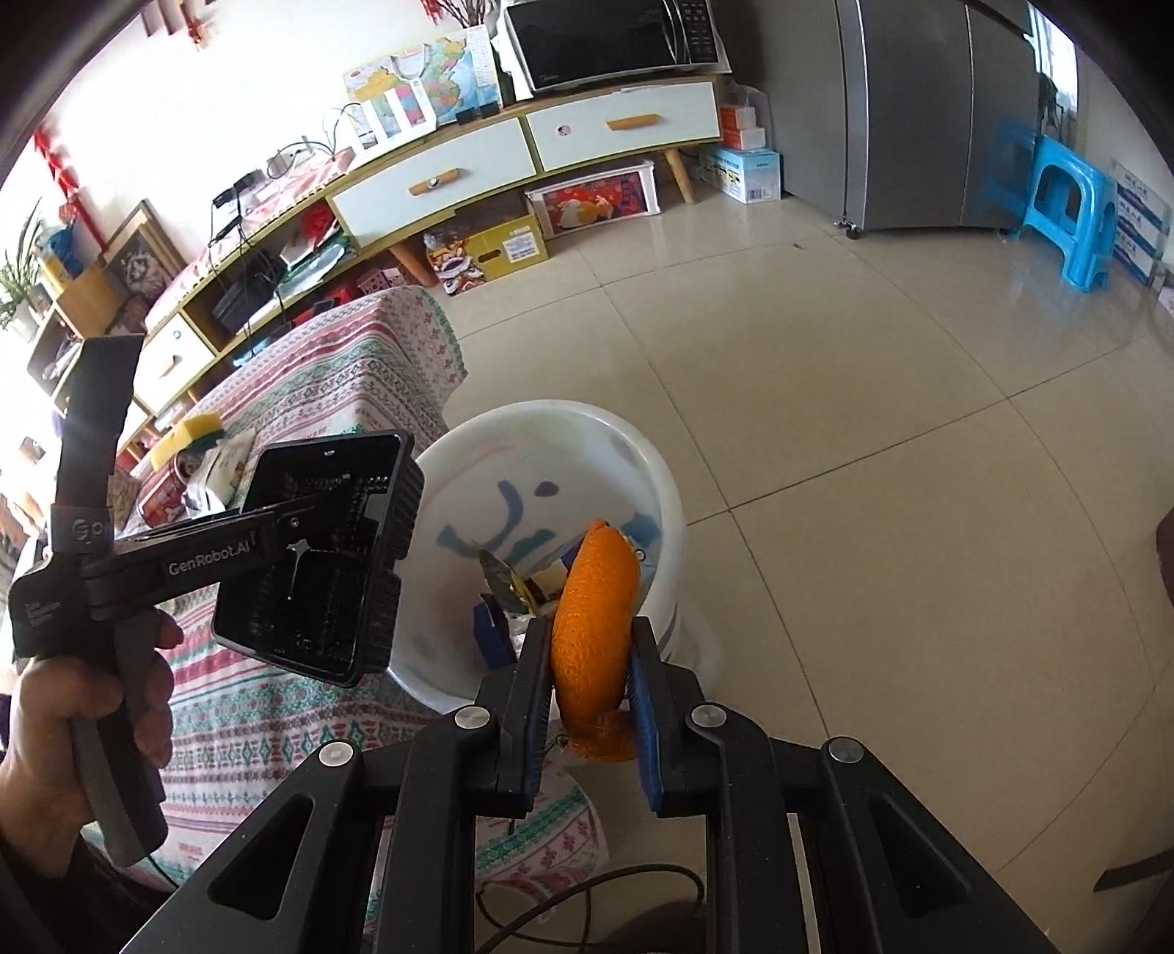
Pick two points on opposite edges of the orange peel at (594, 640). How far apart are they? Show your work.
True size ~ 1.9 cm
Opposite edges: (551, 639), (631, 641)
Apparent size = sqrt((631 - 551)**2 + (641 - 639)**2) = 80 px
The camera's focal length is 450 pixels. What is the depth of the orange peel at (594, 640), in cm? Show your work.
Distance from the camera = focal length * true size / apparent size = 450 * 1.9 / 80 = 10.7 cm
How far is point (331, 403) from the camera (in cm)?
33.6
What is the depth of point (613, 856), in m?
0.371
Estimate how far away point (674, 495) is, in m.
0.215
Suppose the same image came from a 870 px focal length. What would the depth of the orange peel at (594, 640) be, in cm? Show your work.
Distance from the camera = focal length * true size / apparent size = 870 * 1.9 / 80 = 20.7 cm
